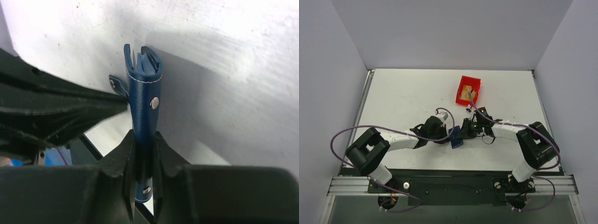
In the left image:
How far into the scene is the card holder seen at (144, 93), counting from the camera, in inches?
Roughly 3.9 in from the viewpoint.
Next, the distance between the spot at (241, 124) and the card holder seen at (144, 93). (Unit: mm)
Looks like 69 mm.
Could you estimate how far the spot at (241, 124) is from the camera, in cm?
Depth: 12.0 cm.
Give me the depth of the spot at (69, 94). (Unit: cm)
15.4 cm from the camera.
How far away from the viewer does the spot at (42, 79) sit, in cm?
Estimated at 14.5 cm.
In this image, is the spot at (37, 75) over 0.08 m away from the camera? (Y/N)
Y
